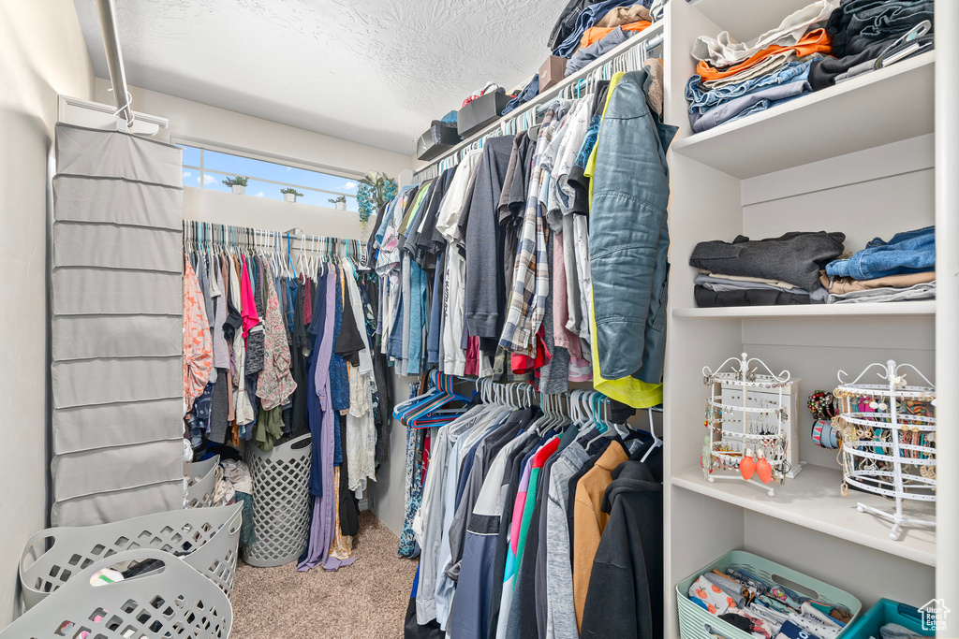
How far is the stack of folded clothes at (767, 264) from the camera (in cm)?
99.7
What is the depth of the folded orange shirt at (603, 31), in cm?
144.4
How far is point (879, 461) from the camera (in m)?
0.834
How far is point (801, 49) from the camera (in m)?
0.957
